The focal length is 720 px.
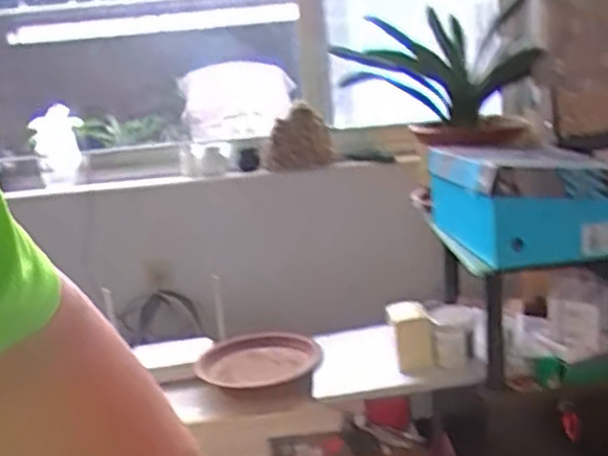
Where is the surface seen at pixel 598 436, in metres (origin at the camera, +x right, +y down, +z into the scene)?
(0.533, 0.378, 1.297)

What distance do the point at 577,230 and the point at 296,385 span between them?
58.6 centimetres

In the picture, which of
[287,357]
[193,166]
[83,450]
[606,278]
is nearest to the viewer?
[83,450]

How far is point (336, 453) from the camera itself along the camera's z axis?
4.511 ft

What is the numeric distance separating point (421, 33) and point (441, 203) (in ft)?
1.047

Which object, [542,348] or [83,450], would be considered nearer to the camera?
[83,450]

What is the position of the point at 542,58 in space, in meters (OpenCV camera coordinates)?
(0.451, -0.322, 1.357)

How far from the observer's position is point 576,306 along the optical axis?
1.182 metres

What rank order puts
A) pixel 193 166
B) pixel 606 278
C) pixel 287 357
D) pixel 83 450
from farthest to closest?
1. pixel 193 166
2. pixel 287 357
3. pixel 606 278
4. pixel 83 450

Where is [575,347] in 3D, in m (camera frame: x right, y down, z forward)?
(0.452, 0.200, 1.195)

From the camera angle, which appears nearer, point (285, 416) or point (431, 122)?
point (285, 416)

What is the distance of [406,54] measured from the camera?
137.2 centimetres

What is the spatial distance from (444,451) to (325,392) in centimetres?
34.1

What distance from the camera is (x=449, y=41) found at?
4.143 feet

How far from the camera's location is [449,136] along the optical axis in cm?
139.6

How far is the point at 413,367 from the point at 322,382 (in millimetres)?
165

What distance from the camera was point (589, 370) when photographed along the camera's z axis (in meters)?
1.207

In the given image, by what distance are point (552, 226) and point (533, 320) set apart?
1.143 feet

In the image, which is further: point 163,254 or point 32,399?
point 163,254

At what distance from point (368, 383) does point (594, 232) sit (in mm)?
457

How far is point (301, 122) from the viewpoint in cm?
168.8

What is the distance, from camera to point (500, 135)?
1.384 metres

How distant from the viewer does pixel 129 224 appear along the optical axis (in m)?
1.743
